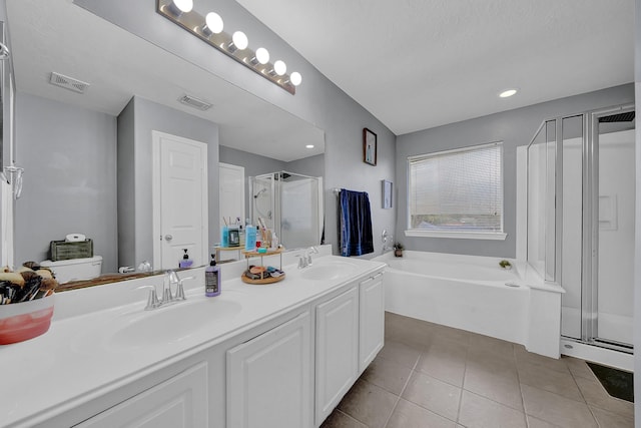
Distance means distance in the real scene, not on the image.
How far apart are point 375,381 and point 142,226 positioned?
168 cm

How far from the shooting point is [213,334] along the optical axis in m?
0.72

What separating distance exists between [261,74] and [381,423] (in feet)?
7.17

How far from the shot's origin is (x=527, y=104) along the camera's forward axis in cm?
266

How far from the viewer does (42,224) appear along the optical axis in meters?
0.81

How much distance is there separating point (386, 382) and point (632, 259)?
2.52 m

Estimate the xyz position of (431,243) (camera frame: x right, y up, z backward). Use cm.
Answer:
(157, -41, -336)

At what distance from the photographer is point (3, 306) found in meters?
0.63

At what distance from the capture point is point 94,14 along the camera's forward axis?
35.8 inches

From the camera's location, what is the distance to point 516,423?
1292 millimetres

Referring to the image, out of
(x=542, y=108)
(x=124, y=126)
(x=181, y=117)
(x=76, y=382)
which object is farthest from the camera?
(x=542, y=108)

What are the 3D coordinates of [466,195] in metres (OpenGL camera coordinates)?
(1.91, 0.24, -3.10)

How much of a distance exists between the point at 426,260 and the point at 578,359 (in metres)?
1.66

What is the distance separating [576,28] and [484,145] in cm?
148

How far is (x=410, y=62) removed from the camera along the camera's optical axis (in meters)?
1.95

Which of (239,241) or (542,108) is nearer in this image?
(239,241)

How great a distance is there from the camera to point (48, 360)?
59cm

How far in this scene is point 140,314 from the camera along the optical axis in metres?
0.88

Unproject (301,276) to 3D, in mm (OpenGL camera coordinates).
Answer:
(-121, -405, -1542)

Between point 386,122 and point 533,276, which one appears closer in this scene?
point 533,276

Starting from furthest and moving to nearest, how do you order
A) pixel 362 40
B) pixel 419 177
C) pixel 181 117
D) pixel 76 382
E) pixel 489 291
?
pixel 419 177 → pixel 489 291 → pixel 362 40 → pixel 181 117 → pixel 76 382

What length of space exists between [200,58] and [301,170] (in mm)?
935

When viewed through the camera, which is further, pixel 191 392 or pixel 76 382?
pixel 191 392
